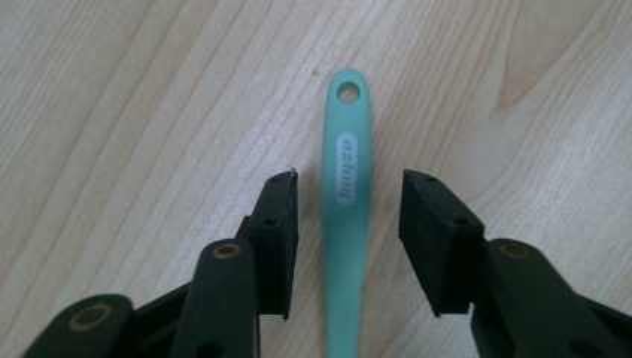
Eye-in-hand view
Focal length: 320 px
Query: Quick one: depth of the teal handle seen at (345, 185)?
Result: 11.5 cm
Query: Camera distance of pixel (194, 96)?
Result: 12.1 cm
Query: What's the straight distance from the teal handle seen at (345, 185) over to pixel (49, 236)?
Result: 11.7 cm
